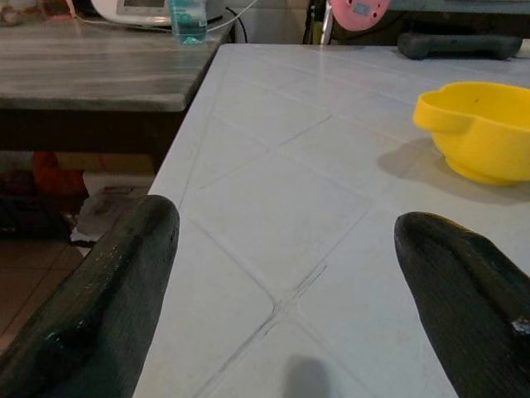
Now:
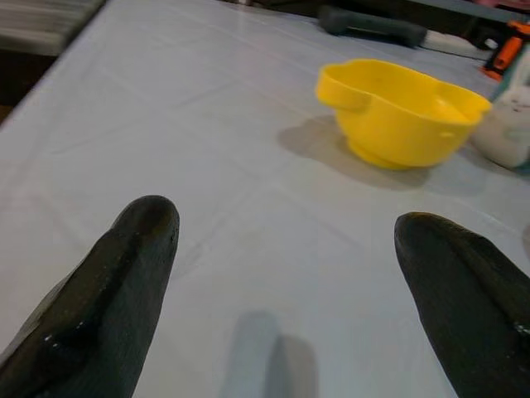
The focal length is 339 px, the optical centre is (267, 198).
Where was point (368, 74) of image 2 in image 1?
[462, 95]
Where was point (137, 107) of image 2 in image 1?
[252, 146]
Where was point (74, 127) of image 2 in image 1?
[208, 166]
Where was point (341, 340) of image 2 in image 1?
hidden
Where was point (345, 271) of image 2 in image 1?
hidden
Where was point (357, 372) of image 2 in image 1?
hidden
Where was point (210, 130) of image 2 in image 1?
[316, 161]
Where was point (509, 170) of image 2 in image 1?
out of view
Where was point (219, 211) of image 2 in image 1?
[336, 230]
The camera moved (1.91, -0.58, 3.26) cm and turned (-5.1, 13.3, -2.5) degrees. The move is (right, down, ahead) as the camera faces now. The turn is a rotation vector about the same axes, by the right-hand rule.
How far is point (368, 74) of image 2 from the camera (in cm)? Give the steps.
Same point in image 1: (462, 95)
Lens distortion: small
With the camera's turn undone = (462, 95) rotated by (5.1, -13.3, 2.5) degrees = (376, 80)
Parallax in x = 376 − 368 = 8 px, too small to triangulate
Depth by eye ≈ 28.6 cm
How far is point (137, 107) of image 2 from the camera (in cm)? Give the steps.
Same point in image 1: (252, 146)
Lens distortion: small
With the camera's turn undone = (252, 146) rotated by (5.1, -13.3, 2.5) degrees = (173, 109)
Parallax in x = 173 − 137 = 36 px
Pixels from centre = 173 − 267 = -94 px
Depth = (focal length × move right − pixels from centre × move ahead) ÷ parallax = (339 × 1.91 − (-94) × 3.26) ÷ 36 = (647.49 − (-306.44)) ÷ 36 = 953.93 ÷ 36 = 26.5 cm
